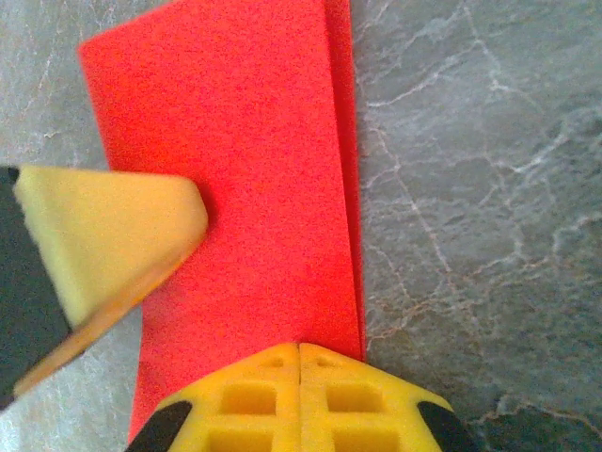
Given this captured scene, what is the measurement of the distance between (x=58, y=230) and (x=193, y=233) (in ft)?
0.086

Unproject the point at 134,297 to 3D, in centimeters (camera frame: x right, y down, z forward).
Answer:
(-3.7, 1.6, 7.9)

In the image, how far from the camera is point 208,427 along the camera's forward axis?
57mm

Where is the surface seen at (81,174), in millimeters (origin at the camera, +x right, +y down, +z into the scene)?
(-48, -10, 79)

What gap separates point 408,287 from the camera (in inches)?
2.38

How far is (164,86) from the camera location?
0.094m

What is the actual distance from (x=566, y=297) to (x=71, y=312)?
0.077 meters

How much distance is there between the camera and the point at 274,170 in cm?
7.5

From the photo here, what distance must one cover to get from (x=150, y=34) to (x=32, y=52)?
0.084 m

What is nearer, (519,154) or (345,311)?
(519,154)

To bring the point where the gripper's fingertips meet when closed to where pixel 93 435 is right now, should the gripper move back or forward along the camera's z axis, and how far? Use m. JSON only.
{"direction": "forward", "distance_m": 0.064}

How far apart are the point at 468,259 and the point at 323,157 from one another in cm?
3.0

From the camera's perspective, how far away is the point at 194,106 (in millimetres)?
88

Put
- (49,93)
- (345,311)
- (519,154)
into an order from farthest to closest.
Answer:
(49,93)
(345,311)
(519,154)

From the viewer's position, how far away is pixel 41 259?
0.068 metres

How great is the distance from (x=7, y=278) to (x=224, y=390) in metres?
0.043

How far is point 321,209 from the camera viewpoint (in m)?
0.070

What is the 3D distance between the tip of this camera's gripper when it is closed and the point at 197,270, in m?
0.036

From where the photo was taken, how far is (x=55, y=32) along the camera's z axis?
0.128 metres

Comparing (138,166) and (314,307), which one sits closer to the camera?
(314,307)

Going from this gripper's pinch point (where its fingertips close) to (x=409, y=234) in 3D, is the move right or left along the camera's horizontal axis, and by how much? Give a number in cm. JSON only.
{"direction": "right", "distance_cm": 1.7}

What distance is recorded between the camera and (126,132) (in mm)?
108

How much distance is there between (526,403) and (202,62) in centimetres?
8.9

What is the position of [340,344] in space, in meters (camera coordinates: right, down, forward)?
(0.007, 0.023, 0.071)

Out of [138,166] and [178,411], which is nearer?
[178,411]

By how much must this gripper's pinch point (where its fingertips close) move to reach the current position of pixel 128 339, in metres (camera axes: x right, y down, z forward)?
(-0.061, 0.005, 0.031)

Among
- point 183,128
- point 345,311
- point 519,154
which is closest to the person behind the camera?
point 519,154
